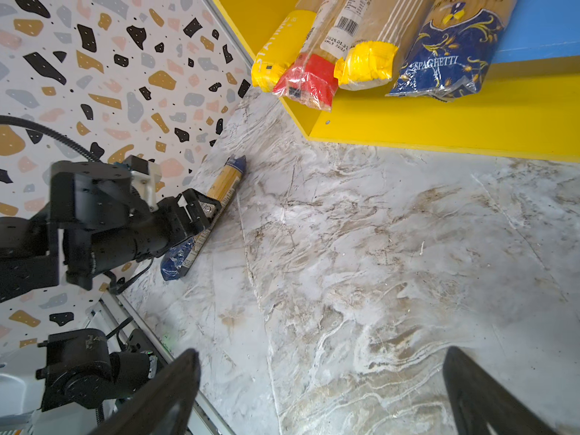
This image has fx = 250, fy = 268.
the blue board at 554,28 forward separation from fingertips along the tool axis:
19.5 cm
planar end effector move to the blue board at 554,28:
20.3 cm right and 12.8 cm up
